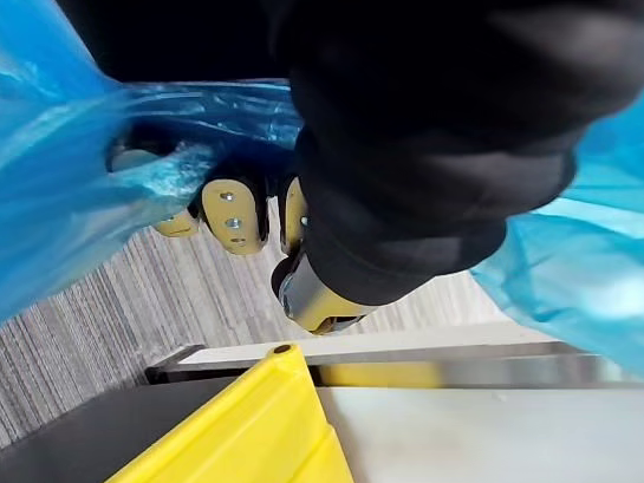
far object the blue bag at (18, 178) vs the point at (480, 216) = blue bag at (18, 178)
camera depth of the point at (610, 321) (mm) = 126
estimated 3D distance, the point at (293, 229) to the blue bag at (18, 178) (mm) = 75
